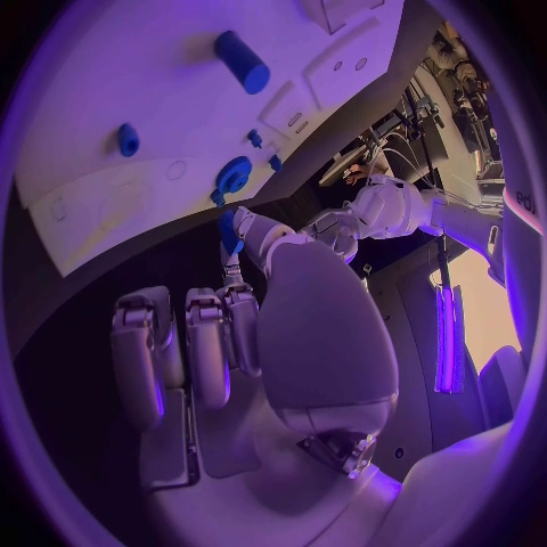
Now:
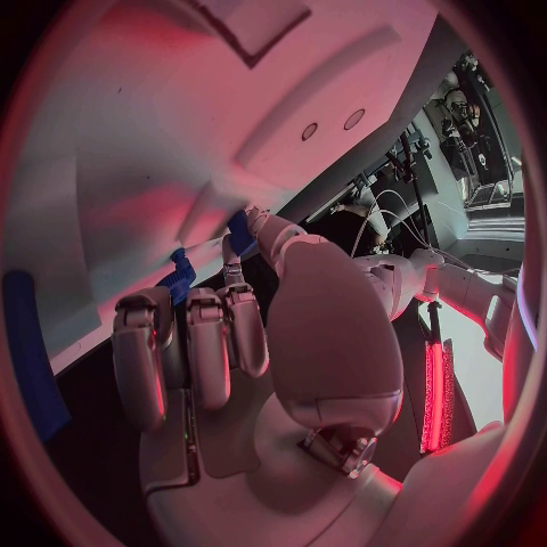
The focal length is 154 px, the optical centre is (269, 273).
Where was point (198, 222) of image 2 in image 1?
[279, 102]
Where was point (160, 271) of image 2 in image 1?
[236, 145]
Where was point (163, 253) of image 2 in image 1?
[249, 123]
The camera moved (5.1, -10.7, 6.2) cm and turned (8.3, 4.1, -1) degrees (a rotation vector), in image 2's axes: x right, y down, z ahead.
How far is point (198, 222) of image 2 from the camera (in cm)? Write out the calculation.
Same point in image 1: (279, 102)
Lens distortion: too large to triangulate
Depth by eye: about 9.4 cm
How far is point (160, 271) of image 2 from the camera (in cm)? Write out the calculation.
Same point in image 1: (236, 145)
Lens distortion: too large to triangulate
Depth by eye: about 12.5 cm
